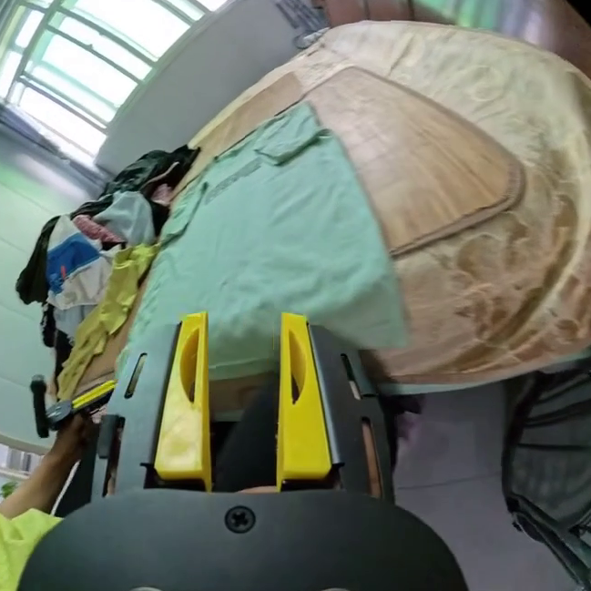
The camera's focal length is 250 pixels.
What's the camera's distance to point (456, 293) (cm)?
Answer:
21.9
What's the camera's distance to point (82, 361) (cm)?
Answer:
71.4
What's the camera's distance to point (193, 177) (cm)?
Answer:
95.1
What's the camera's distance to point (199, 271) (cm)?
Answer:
49.1
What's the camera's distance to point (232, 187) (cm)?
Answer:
64.0
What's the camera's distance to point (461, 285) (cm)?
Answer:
21.7
